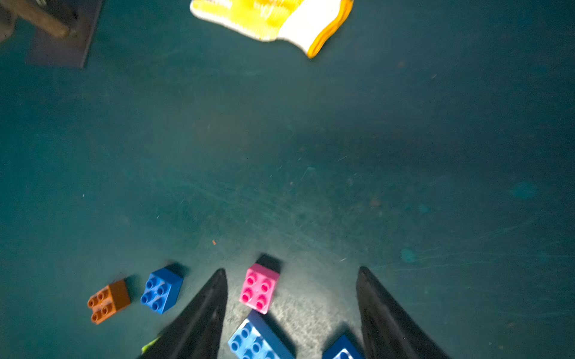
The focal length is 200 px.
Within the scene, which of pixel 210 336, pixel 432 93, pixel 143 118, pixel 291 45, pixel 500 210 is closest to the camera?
pixel 210 336

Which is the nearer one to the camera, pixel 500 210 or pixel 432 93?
pixel 500 210

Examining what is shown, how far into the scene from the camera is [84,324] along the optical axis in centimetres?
26.5

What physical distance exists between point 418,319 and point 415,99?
0.212 m

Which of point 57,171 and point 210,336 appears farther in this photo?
point 57,171

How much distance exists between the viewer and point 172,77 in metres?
0.296

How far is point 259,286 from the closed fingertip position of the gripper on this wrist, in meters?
0.133

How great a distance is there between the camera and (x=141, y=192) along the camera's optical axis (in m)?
0.277

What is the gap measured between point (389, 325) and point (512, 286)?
21.6 centimetres

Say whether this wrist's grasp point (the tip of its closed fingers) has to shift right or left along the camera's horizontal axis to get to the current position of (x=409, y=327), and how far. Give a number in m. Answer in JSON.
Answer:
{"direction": "right", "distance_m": 0.031}

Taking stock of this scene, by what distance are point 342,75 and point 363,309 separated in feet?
0.758

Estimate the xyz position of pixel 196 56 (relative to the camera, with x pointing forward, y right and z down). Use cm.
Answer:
(29.2, -13.0, -16.0)

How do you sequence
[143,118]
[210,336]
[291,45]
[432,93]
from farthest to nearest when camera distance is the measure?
[143,118] > [291,45] > [432,93] > [210,336]

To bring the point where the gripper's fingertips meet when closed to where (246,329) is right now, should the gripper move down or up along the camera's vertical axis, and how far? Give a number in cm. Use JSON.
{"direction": "down", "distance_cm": 9.4}

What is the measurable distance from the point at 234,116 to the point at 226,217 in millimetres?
123

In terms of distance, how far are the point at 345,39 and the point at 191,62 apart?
216 mm

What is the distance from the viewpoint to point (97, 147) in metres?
0.305

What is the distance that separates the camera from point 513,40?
0.212 meters

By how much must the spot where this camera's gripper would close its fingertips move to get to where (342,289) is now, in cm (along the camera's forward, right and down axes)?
(11.7, 5.4, 6.1)

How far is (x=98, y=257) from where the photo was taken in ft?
0.904

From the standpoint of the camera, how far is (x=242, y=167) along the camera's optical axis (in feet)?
0.831

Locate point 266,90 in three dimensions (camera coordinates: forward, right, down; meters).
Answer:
(0.261, -0.024, -0.103)

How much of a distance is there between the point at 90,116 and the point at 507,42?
21.87 inches

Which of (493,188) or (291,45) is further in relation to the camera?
(291,45)

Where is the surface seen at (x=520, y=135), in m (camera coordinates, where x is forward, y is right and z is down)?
(0.199, 0.234, -0.036)

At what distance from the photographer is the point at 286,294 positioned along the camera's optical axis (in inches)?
8.73

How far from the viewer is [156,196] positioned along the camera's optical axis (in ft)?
0.891
